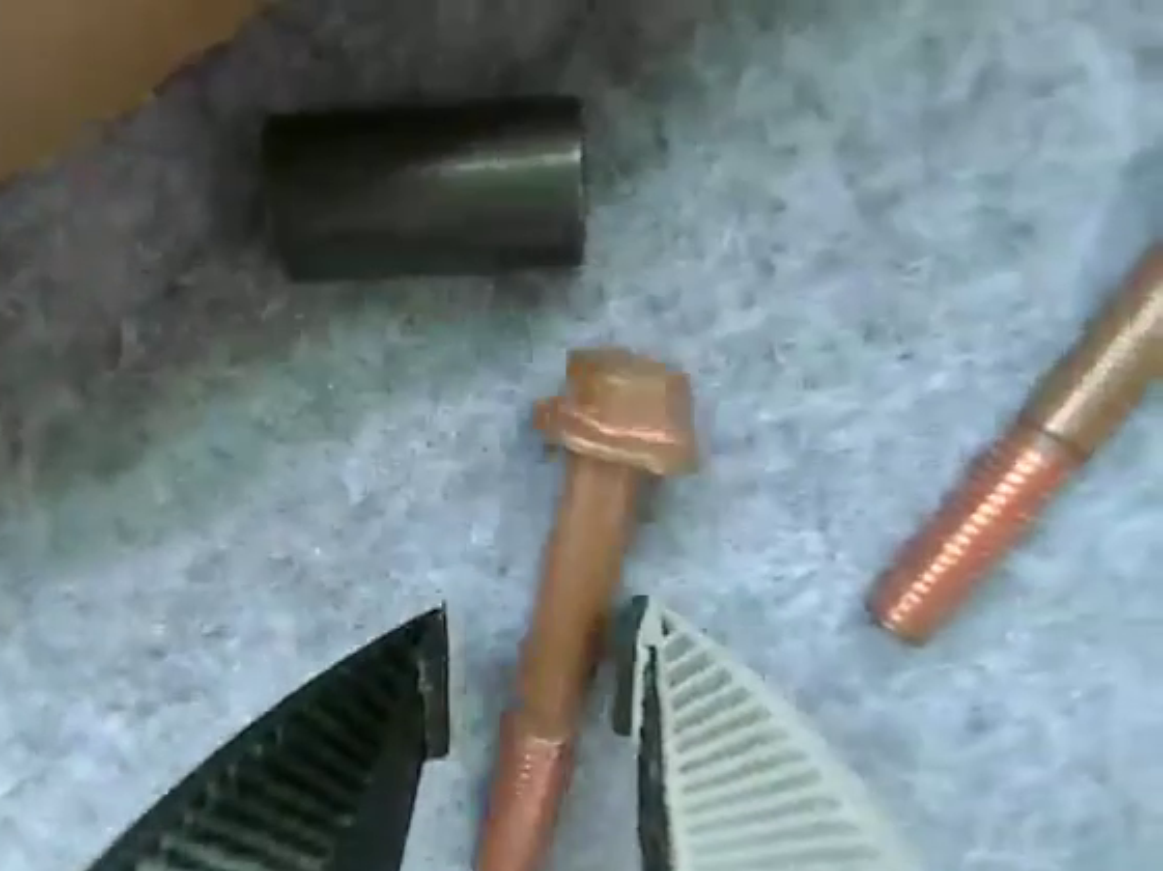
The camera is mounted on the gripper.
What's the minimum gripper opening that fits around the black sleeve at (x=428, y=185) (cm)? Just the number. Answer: 1.6
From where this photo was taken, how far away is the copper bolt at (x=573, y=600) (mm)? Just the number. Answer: 111
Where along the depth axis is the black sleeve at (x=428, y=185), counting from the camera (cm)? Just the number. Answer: 8.8
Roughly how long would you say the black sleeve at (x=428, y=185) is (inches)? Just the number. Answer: 1.2
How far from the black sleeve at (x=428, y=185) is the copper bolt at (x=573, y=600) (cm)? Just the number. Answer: 5.0
